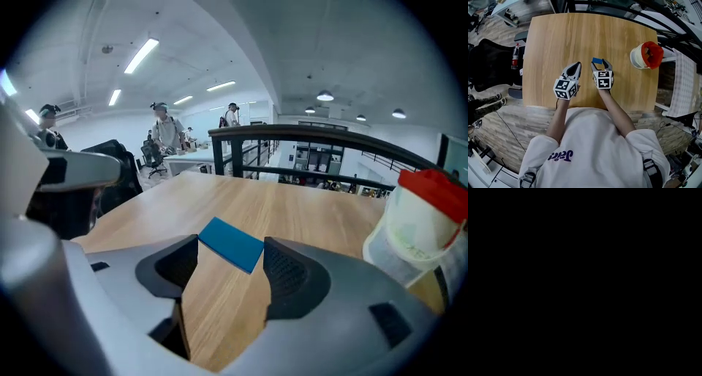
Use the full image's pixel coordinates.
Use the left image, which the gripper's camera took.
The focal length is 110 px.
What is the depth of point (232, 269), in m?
0.185
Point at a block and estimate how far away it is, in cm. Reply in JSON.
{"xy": [228, 240], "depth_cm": 7.8}
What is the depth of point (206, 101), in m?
4.693
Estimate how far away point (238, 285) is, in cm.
15.7
